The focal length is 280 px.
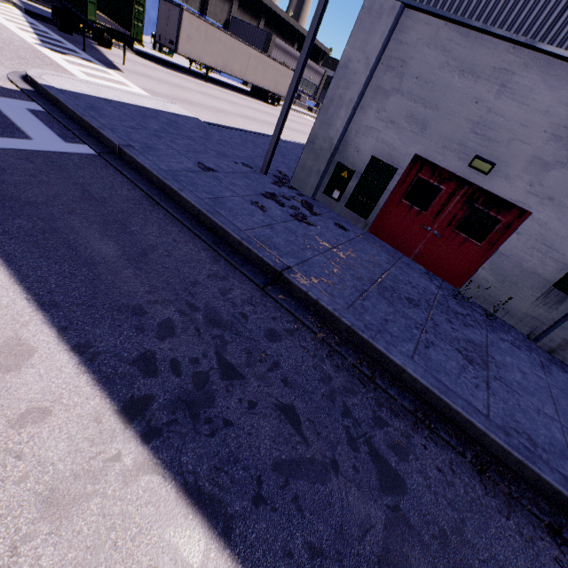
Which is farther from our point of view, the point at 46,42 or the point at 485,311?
the point at 46,42

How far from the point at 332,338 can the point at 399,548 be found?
241 cm

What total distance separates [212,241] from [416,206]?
5754 millimetres

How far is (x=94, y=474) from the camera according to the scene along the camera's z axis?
7.12 ft

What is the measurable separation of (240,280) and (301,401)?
2.21 m

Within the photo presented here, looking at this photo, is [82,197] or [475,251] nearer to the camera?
[82,197]

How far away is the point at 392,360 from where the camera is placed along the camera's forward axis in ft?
14.0

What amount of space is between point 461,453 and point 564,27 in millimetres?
7921

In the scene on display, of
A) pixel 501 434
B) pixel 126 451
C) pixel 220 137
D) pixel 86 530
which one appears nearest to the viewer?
pixel 86 530

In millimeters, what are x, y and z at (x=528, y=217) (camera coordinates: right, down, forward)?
(5596, -1513, 6500)

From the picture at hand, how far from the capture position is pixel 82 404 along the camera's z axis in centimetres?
250

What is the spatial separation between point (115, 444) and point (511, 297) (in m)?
7.98

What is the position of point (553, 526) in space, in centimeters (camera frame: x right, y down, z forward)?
(316, 285, 333)

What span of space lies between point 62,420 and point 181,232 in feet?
11.6

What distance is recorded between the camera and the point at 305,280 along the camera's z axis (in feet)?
16.5

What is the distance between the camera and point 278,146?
44.9ft

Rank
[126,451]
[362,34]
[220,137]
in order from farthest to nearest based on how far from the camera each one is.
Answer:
[220,137] > [362,34] > [126,451]

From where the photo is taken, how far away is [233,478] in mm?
2504

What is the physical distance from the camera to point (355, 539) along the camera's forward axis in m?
2.51

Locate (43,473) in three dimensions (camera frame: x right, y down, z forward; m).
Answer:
(-1.75, 1.38, 2.07)

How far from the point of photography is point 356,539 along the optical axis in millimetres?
2510

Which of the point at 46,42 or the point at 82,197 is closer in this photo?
the point at 82,197

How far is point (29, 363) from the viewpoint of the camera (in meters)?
2.59
